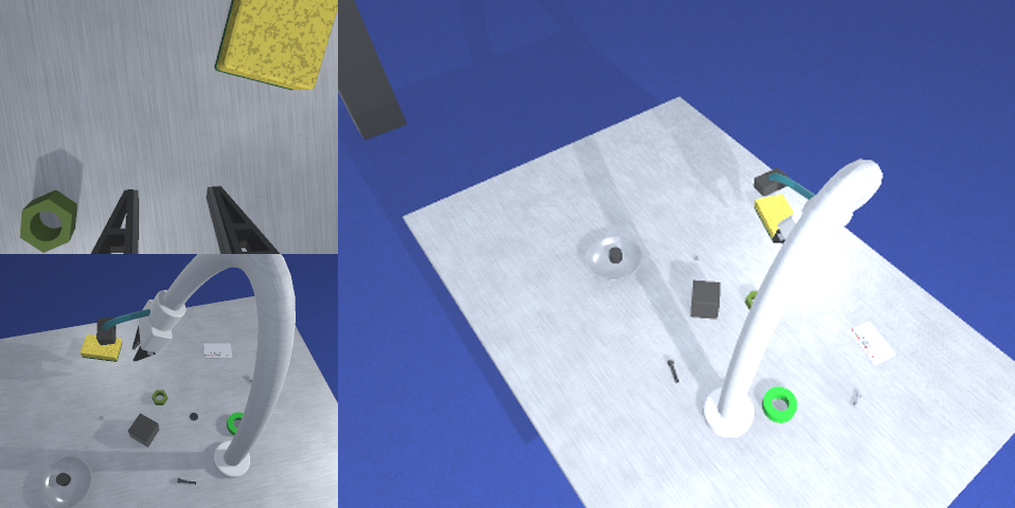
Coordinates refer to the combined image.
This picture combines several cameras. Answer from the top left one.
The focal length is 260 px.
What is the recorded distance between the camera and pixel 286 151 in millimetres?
238

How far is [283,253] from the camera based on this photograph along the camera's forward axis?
25.0cm

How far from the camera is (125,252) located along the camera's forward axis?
0.283 ft

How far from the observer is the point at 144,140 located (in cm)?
22.0

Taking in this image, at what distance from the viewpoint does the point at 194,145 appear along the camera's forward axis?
22.6cm

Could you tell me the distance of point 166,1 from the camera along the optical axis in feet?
0.68

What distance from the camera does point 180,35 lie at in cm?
21.3

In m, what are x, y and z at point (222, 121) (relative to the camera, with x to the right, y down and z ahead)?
(0.045, -0.005, 0.227)

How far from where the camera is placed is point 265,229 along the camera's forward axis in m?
0.24

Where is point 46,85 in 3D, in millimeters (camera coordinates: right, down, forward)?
(-102, -34, 203)
